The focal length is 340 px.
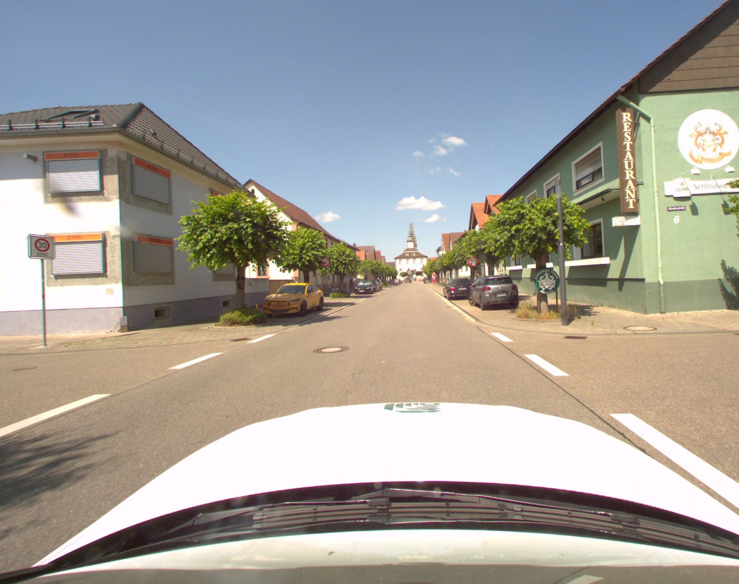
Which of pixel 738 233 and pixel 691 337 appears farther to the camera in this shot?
pixel 738 233

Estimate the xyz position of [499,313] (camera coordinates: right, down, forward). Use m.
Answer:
(5.59, 0.91, 14.12)

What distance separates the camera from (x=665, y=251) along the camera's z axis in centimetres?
1031

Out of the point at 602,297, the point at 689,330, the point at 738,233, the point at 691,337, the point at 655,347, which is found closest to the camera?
the point at 655,347

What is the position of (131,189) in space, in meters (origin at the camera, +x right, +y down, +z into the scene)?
(-8.53, -3.72, 13.35)

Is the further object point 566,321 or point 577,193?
point 577,193

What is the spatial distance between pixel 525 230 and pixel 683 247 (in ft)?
16.9

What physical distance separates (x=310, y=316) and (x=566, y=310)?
37.1 ft

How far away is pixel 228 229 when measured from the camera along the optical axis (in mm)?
12300

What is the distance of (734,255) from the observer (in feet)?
32.8

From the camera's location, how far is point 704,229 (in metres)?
10.1

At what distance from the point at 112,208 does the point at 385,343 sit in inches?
442

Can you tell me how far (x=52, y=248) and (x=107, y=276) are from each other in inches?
76.4

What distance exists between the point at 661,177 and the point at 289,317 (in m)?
15.9

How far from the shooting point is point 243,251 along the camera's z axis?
12561 millimetres

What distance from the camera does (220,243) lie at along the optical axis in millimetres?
12678

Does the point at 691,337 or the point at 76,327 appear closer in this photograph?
the point at 691,337

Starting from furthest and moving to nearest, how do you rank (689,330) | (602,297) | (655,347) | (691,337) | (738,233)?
(602,297)
(738,233)
(689,330)
(691,337)
(655,347)

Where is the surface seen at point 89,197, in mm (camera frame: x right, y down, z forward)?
(-9662, -3296, 13043)

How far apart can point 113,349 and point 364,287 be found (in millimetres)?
28793

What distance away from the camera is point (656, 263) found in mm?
10349

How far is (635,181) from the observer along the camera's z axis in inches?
404

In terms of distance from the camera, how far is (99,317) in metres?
13.2
